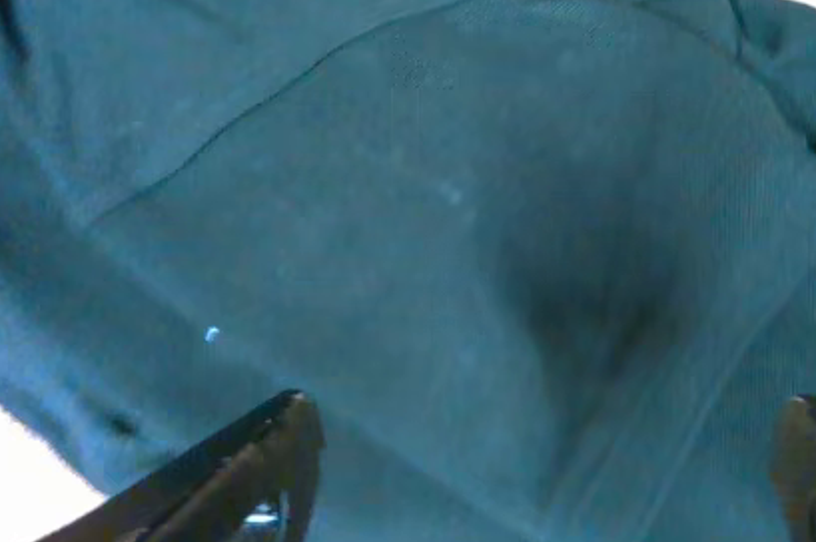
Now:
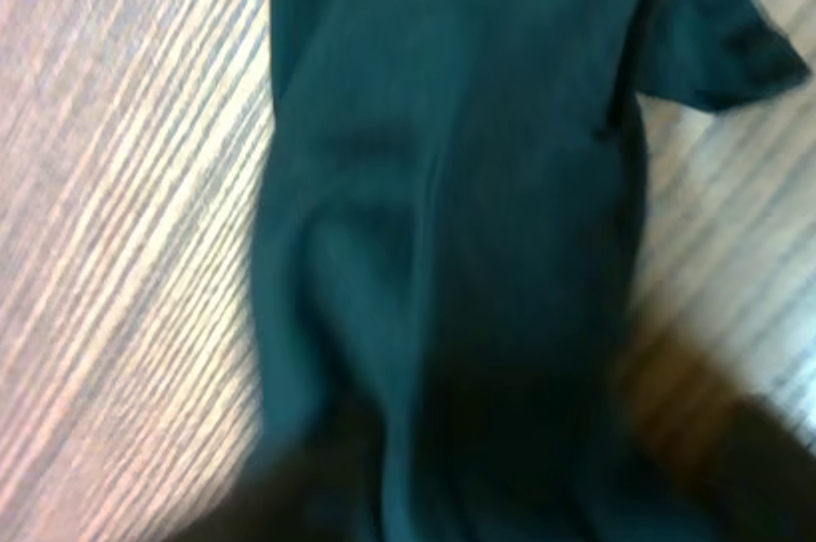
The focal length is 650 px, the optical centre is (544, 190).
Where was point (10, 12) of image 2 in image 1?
out of view
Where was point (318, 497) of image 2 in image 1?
on the gripper
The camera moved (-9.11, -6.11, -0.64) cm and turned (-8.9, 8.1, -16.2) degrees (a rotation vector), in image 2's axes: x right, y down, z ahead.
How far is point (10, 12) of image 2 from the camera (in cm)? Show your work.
In image 1: out of view, so can't triangulate
Depth ≈ 21.2 cm
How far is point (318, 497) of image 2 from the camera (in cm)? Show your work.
In image 1: it moves with the camera, so can't triangulate
Depth ≈ 7.5 cm
